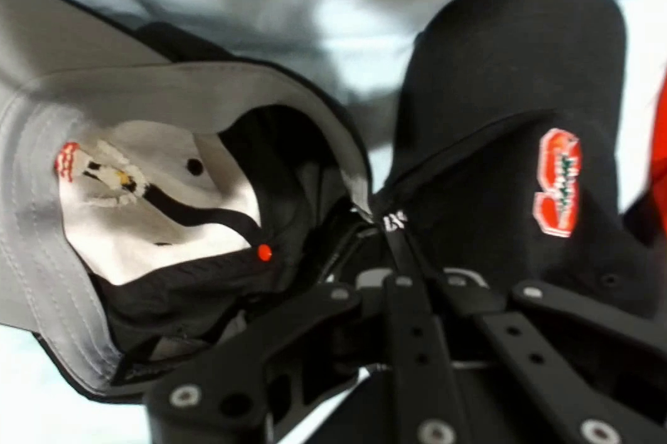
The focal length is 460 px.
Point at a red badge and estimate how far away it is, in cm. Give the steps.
Location: (561, 154)
Endpoints: (553, 235), (564, 131)
Apparent span = √((564 - 553)² + (235 - 131)²) = 105 px
True span ≈ 5.6 cm
Depth = focal length × true span / apparent span = 460 × 5.6 / 105 = 24.5 cm
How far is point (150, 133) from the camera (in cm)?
23.5
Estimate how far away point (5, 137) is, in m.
0.223
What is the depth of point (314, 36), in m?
0.239
